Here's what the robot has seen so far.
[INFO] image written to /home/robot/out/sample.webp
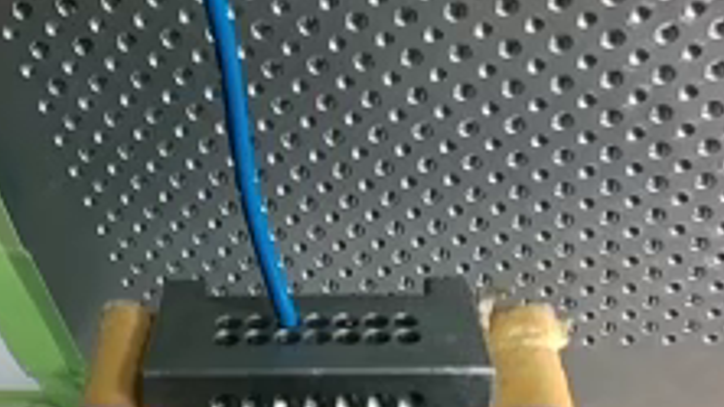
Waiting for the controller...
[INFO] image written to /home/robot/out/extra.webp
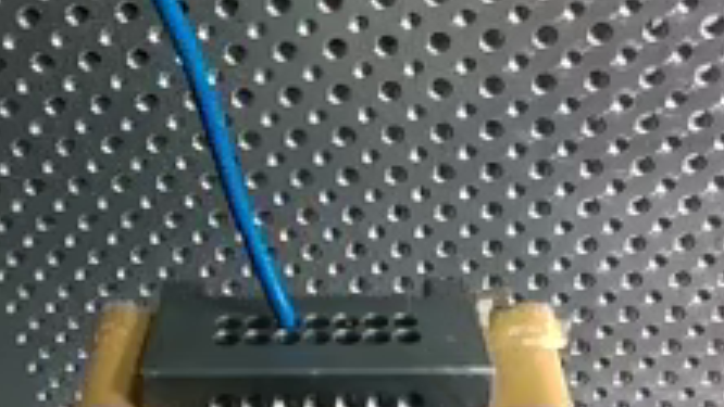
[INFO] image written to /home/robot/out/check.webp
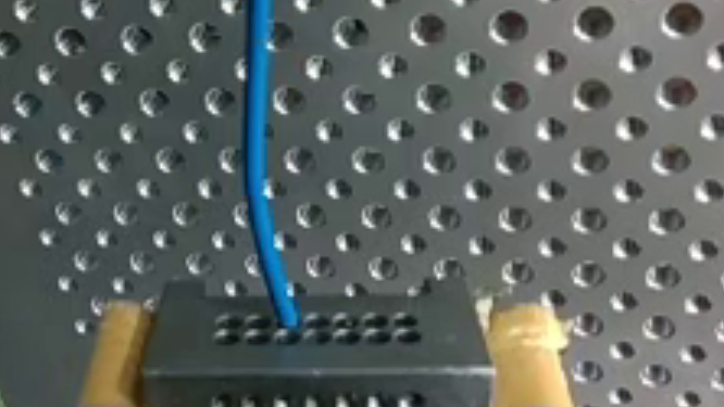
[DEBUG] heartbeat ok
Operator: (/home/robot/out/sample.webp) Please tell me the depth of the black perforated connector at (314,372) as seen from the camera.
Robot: 4.3 inches
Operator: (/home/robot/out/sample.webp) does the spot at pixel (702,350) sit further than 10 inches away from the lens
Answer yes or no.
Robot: Yes
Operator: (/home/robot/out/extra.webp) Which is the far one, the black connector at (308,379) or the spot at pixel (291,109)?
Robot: The spot at pixel (291,109)
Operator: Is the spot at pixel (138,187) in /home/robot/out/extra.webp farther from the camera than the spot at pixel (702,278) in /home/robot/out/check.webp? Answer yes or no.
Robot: Yes
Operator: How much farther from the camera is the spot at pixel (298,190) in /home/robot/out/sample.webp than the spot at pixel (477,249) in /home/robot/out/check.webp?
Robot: 6.9 inches
